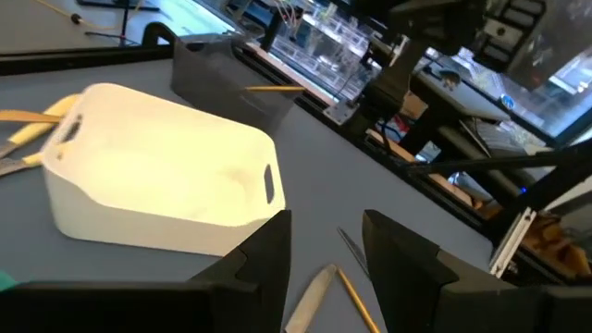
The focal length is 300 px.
Q: To place a cup beside the pale yellow handle near [33, 129] on the side away from the silver blade near [311, 300], should it go right or left of the pale yellow handle near [33, 129] in the image?
A: Left
Q: Which is safer from a crop that removes the bottom part of the photo, the pale yellow handle near [33, 129] or the silver blade near [311, 300]?
A: The pale yellow handle
Q: Which of the two gets the larger horizontal pixel coordinate, the silver blade near [311, 300] or the pale yellow handle near [33, 129]?
A: The silver blade
